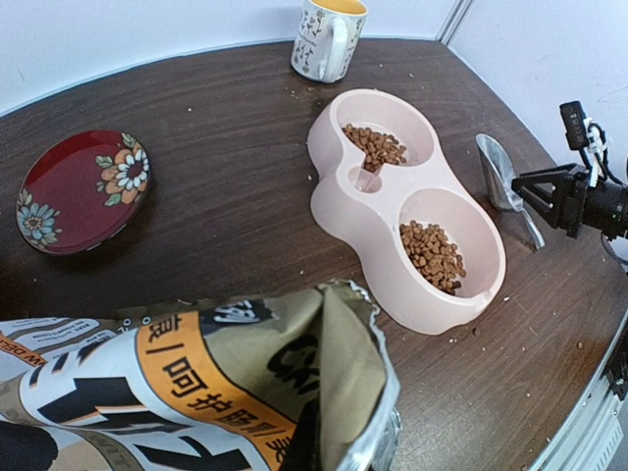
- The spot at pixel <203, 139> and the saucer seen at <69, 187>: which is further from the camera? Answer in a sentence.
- Depth comparison of the spot at pixel <203, 139> and the saucer seen at <69, 187>: the farther is the spot at pixel <203, 139>.
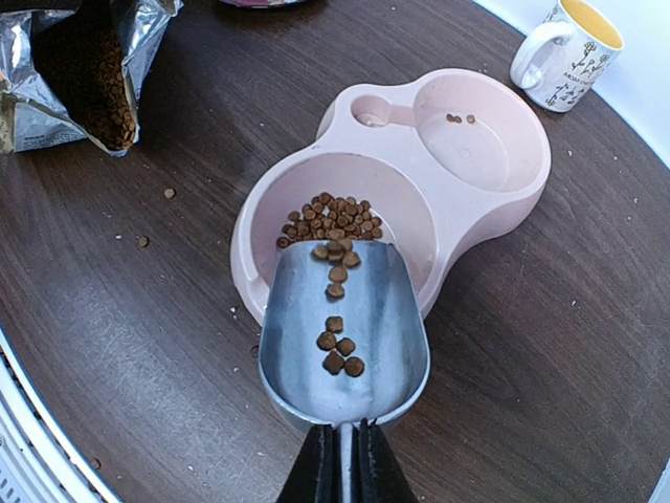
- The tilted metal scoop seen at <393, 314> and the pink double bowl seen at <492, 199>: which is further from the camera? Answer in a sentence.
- Depth comparison of the tilted metal scoop seen at <393, 314> and the pink double bowl seen at <492, 199>: the farther is the pink double bowl.
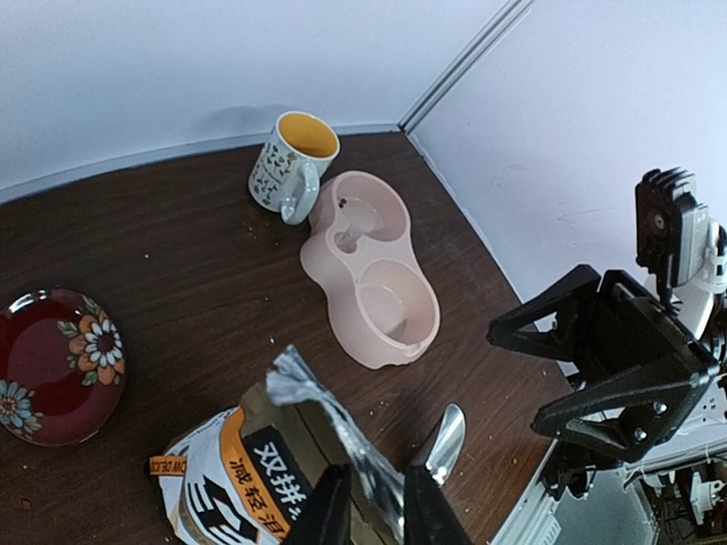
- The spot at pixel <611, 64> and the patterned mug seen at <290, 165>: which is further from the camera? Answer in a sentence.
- Depth comparison of the spot at pixel <611, 64> and the patterned mug seen at <290, 165>: the farther is the spot at pixel <611, 64>.
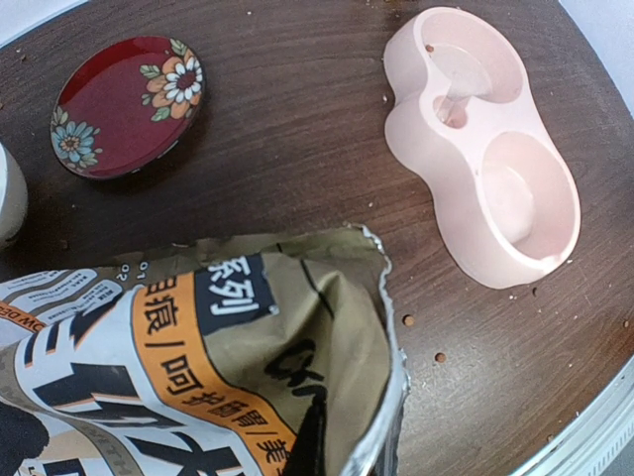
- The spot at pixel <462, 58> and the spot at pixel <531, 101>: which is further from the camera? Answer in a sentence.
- Depth comparison of the spot at pixel <462, 58> and the spot at pixel <531, 101>: the farther is the spot at pixel <462, 58>.
